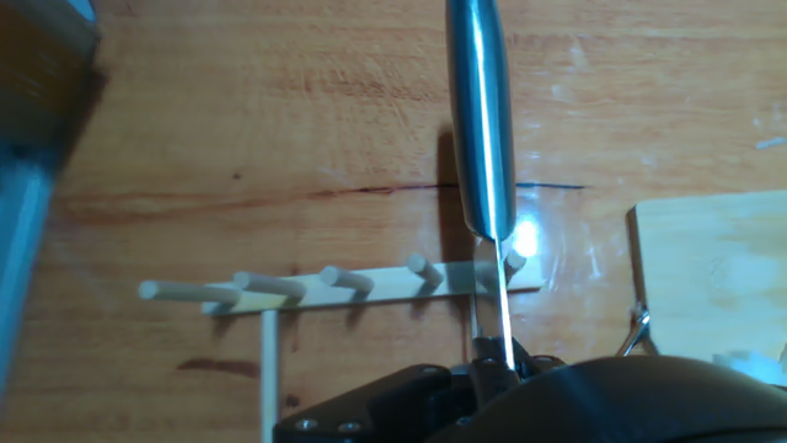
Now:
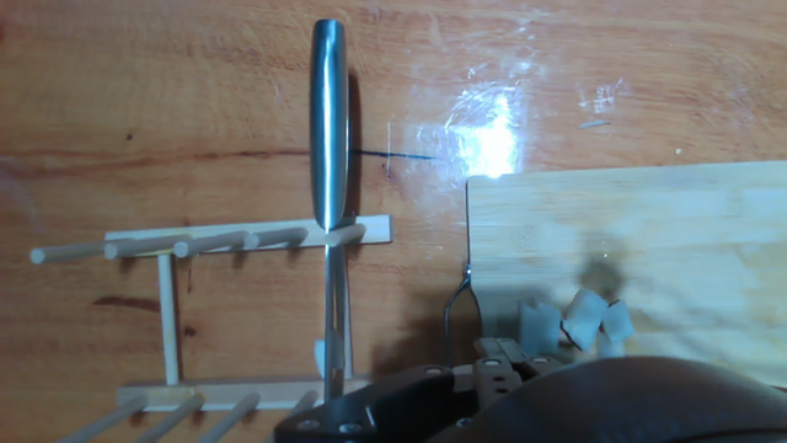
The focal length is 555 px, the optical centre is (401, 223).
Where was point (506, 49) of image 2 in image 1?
[659, 67]
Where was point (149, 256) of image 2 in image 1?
[250, 312]
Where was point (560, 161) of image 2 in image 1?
[739, 186]
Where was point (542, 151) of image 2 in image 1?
[716, 176]
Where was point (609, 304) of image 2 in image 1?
out of view
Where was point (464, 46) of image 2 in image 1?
[611, 67]
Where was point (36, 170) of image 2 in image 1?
[129, 215]
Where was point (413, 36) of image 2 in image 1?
[552, 59]
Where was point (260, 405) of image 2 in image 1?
out of view
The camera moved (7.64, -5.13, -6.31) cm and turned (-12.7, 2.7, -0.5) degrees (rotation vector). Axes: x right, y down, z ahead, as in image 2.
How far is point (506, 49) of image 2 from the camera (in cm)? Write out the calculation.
In image 1: (659, 67)
Lens distortion: small
With the camera's turn undone = (659, 67) rotated by (12.7, -2.7, 0.5) degrees = (652, -69)
Parallax in x = 652 - 506 = 146 px
Pixels from centre = 652 - 401 = 251 px
Depth = (focal length * move right - pixels from centre * move ahead) / parallax = (555 * 7.64 - 251 * (-6.31)) / 146 = (4240.2 - (-1583.81)) / 146 = 5824.01 / 146 = 39.9 cm
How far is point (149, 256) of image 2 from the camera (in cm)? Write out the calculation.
In image 1: (250, 312)
Lens distortion: small
With the camera's turn undone = (250, 312) rotated by (12.7, -2.7, 0.5) degrees = (223, 187)
Parallax in x = 223 - 149 = 74 px
Pixels from centre = 223 - 401 = -178 px
Depth = (focal length * move right - pixels from centre * move ahead) / parallax = (555 * 7.64 - (-178) * (-6.31)) / 74 = (4240.2 - 1123.18) / 74 = 3117.02 / 74 = 42.1 cm
